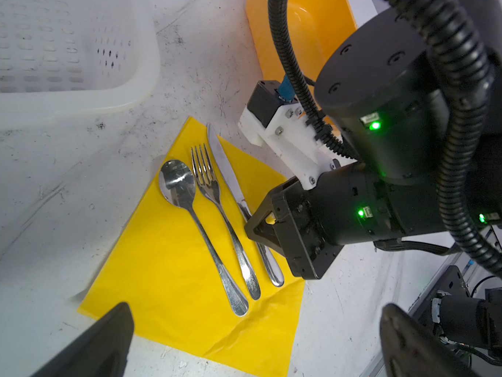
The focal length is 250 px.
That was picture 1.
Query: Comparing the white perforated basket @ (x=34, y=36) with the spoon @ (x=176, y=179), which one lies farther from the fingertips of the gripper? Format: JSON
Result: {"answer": "white perforated basket"}
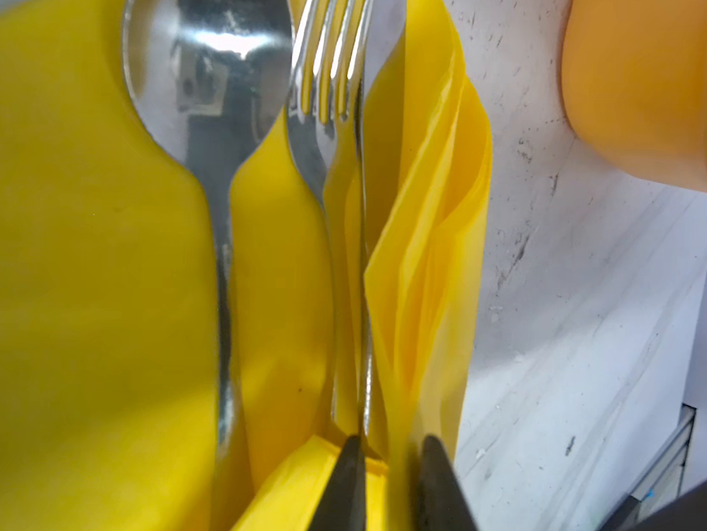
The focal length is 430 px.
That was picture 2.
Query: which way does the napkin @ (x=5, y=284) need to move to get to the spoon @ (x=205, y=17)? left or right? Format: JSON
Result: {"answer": "right"}
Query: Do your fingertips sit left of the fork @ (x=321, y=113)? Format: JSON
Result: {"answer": false}
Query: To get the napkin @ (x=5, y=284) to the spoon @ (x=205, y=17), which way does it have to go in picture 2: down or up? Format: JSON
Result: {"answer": "up"}
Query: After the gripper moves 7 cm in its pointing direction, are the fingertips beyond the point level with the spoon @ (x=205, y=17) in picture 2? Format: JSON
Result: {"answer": true}
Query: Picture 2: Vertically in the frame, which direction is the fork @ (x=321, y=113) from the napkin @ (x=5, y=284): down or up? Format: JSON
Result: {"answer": "up"}
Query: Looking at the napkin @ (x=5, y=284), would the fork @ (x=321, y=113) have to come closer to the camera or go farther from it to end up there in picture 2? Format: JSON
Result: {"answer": "closer"}
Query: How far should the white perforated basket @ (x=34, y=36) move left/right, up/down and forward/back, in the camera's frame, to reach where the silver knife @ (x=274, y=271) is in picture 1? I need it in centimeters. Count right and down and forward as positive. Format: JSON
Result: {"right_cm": 21.8, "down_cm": 21.7, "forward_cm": 5.9}
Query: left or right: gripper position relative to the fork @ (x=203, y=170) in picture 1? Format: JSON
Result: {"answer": "right"}
